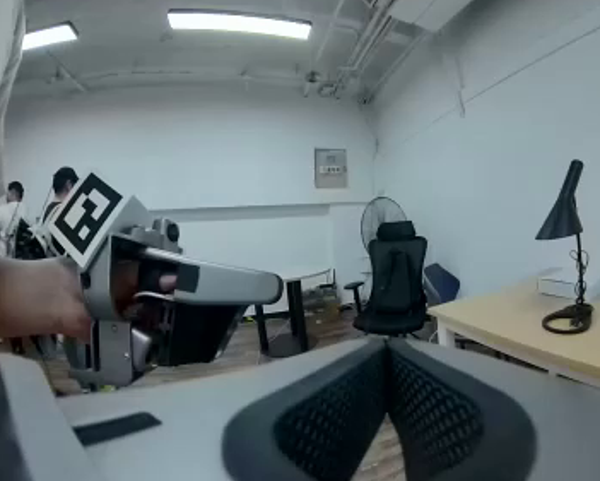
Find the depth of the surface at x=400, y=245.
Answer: 1.99 metres
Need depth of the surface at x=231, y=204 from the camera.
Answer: 3.23 metres
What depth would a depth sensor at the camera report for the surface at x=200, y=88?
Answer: 3.13 metres
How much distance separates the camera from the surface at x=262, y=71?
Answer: 2.87 metres
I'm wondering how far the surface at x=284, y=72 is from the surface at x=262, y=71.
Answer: 0.27 metres
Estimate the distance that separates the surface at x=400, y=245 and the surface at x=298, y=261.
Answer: 1.63 metres
